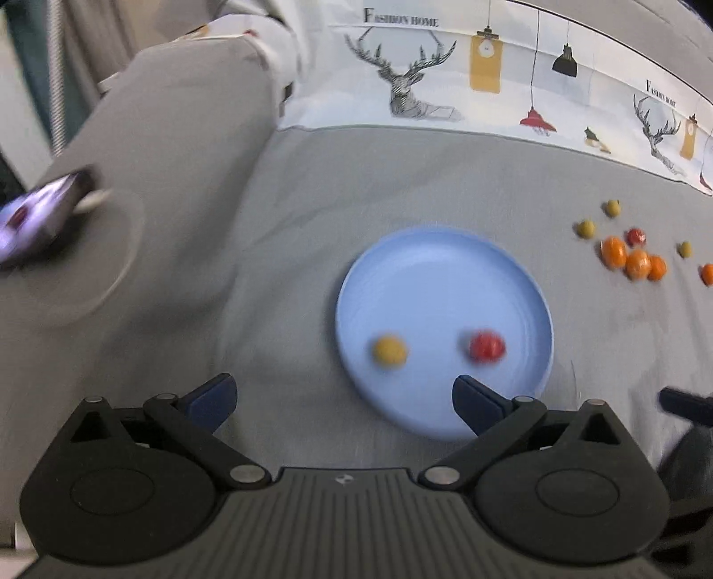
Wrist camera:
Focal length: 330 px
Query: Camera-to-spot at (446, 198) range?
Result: Around 37.7 cm.
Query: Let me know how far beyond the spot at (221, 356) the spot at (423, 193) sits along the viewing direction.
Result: Approximately 10.8 cm.
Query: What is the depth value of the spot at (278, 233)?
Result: Close to 35.0 cm.
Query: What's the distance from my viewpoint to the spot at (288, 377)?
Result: Somewhere near 27.0 cm.
